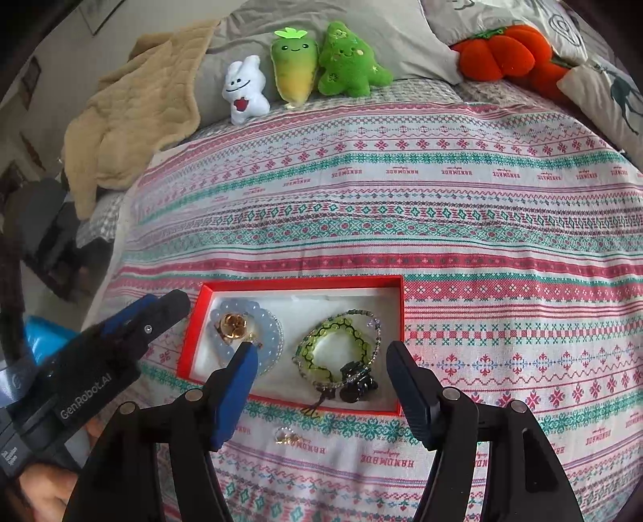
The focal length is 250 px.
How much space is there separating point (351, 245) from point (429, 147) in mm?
189

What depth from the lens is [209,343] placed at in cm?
20.6

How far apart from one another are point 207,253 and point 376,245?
0.689ft

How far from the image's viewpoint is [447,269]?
0.207 metres

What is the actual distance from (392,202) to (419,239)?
68 millimetres

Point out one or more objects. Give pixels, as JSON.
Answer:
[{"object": "green bracelet", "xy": [335, 341]}]

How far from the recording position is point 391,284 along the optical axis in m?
0.173

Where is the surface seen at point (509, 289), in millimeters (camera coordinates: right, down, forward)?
(168, 6, 176)

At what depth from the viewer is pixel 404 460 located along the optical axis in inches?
5.70

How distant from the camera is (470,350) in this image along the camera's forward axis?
6.77 inches

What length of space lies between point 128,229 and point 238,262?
0.533 metres

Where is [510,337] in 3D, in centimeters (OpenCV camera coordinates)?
(15.7, 4.6, 16.0)

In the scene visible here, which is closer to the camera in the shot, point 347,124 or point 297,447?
point 297,447

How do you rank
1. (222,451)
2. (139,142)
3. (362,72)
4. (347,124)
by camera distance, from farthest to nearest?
1. (139,142)
2. (362,72)
3. (347,124)
4. (222,451)

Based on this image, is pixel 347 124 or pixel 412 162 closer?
pixel 412 162

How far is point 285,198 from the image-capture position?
12.12 inches

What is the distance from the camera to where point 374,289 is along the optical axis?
18.1 cm

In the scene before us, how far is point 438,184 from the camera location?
261 millimetres
